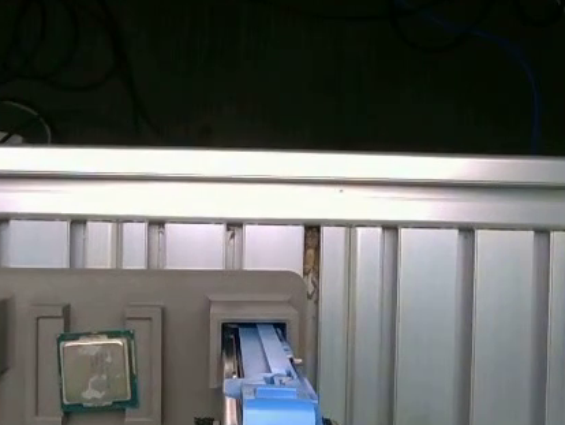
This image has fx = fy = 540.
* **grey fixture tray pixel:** (169, 293)
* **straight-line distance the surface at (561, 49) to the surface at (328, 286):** 1.12 meters
